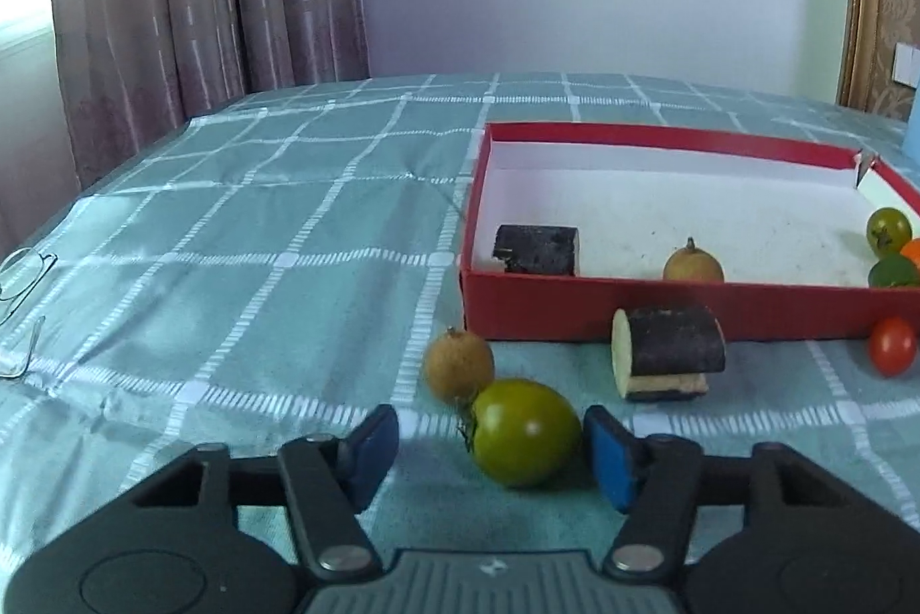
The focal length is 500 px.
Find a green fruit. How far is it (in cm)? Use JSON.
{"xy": [894, 274], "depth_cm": 19.0}
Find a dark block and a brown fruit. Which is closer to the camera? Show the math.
Dark block: pixel (538, 249), depth ≈ 19.5 cm
Brown fruit: pixel (458, 364), depth ≈ 16.3 cm
Compare the depths: 16.3 < 19.5
Closer to the camera: brown fruit
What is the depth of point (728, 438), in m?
0.15
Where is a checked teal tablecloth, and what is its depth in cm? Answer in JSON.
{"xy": [273, 271], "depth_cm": 24.4}
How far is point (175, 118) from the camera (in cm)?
72.6
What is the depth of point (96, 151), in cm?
59.5
